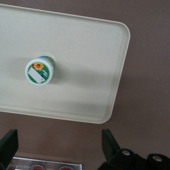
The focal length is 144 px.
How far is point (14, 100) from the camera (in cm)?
39.2
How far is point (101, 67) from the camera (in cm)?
36.7
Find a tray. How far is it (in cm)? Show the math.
Pixel: (90, 47)
Opposite edges: (33, 115), (50, 11)
Span in pixels = √((50 − 33)² + (115 − 11)²) = 105 px
Actual span ≈ 27.3 cm
Depth = focal length × actual span / span in pixels = 144 × 27.3 / 105 = 37.4 cm
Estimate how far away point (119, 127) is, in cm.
41.8
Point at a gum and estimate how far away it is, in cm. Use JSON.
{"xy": [39, 71], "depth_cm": 28.3}
